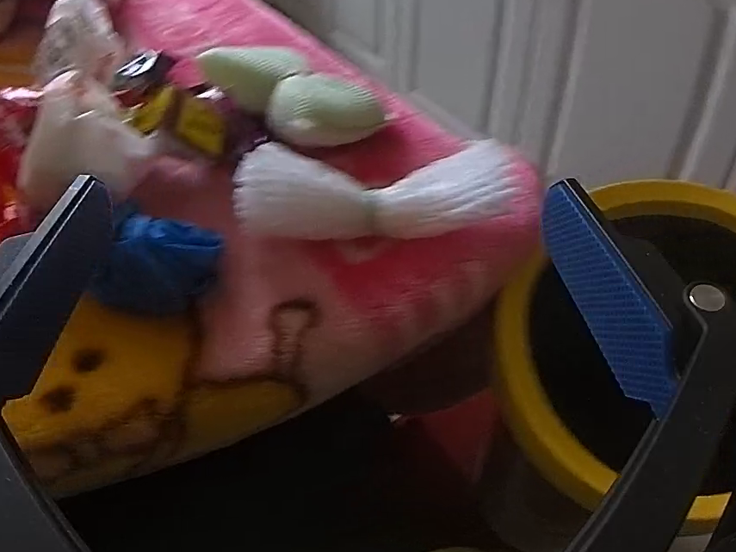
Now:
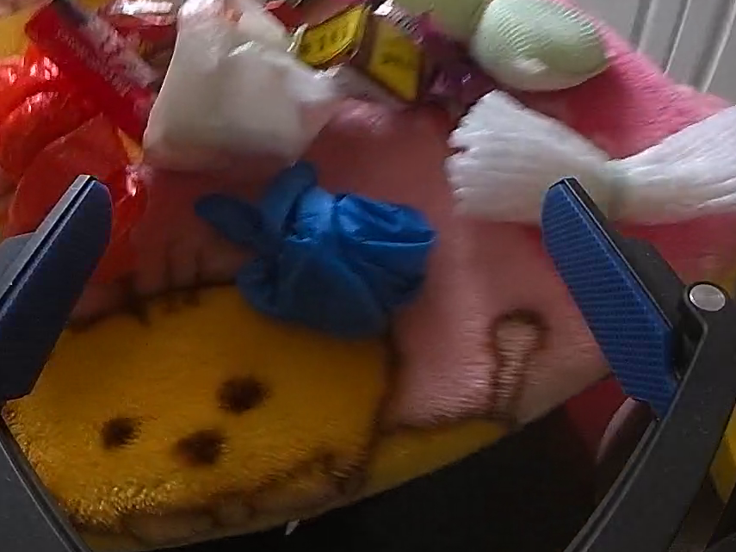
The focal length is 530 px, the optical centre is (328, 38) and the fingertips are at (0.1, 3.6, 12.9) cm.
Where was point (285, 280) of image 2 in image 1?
[115, 276]
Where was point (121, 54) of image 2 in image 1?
[3, 122]
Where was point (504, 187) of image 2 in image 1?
[275, 208]
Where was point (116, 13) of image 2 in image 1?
[0, 98]
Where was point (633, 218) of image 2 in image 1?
[393, 231]
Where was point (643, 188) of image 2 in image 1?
[394, 206]
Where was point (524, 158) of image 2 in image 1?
[287, 185]
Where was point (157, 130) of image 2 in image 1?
[25, 175]
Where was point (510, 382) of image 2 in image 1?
[288, 351]
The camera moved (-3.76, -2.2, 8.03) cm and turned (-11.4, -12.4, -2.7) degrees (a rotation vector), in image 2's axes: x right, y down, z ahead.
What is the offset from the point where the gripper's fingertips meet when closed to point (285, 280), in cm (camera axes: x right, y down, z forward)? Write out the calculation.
Match in image 1: (115, 276)
Lens distortion: too large to triangulate
Depth by eye ≈ 16.1 cm
Right of the camera ≈ -1.4 cm
Down from the camera ≈ 8.0 cm
From the fingertips = (right, down, depth) − fingertips = (-1.4, 8.0, 16.1) − (0.1, 3.6, 12.9) = (-1.5, 4.4, 3.2) cm
Between the fingers? no
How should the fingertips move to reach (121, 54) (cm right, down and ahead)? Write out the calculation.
Match in image 1: (3, 122)
Lens distortion: too large to triangulate
Depth by eye ≈ 21.7 cm
Right of the camera ≈ -8.9 cm
Down from the camera ≈ 0.7 cm
From the fingertips = (right, down, depth) − fingertips = (-8.9, 0.7, 21.7) − (0.1, 3.6, 12.9) = (-9.0, -2.9, 8.8) cm
Between the fingers? no
